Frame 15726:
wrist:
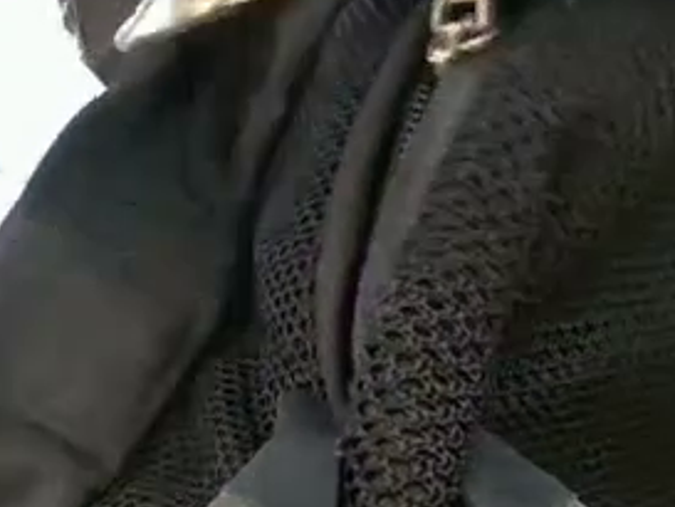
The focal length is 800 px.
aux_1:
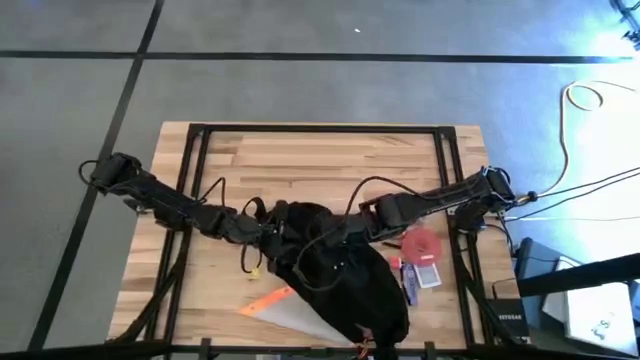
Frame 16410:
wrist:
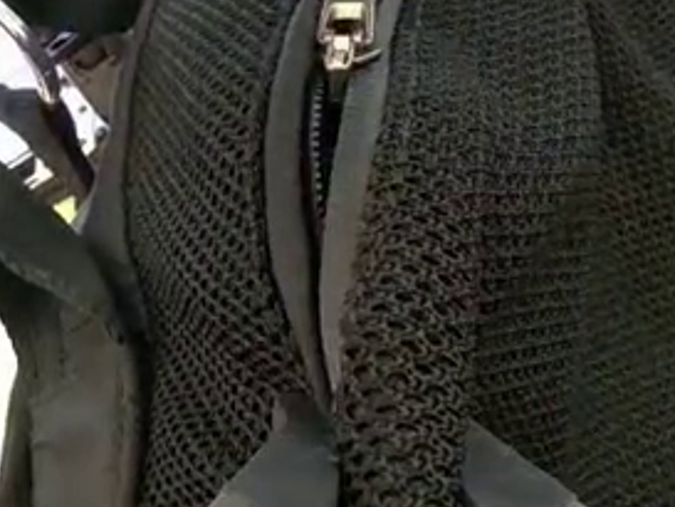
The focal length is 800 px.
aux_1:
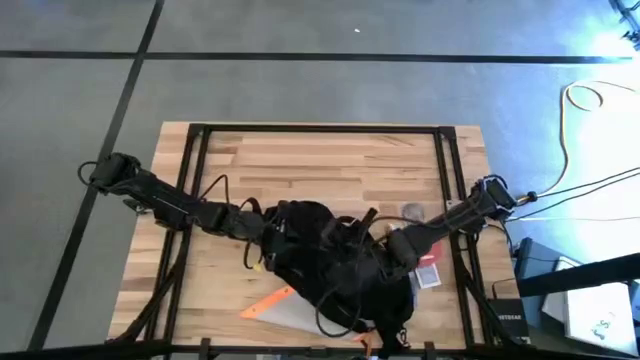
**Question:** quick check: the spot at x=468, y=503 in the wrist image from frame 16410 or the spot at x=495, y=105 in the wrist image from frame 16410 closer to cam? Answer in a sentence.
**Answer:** It looks like the spot at x=468, y=503 in the wrist image from frame 16410 is nearer.

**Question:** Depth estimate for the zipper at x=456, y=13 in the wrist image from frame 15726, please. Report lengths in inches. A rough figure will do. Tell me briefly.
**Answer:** About 5in.

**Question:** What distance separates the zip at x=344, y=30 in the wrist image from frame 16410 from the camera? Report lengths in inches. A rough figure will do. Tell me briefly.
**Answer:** Close to 4in.

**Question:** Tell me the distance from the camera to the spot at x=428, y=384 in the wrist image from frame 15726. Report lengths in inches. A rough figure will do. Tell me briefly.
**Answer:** Around 3in.

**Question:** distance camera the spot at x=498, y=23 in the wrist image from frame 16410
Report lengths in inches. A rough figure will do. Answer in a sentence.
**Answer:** It's about 5in away.

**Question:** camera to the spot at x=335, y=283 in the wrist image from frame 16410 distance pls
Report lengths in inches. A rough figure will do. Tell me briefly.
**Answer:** About 4in.

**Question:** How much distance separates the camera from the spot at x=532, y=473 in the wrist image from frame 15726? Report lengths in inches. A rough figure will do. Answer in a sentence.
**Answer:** Its depth is about 3in.

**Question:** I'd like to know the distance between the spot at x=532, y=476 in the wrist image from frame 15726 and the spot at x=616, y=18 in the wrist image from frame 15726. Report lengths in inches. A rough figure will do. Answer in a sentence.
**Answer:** It comes to 3in.

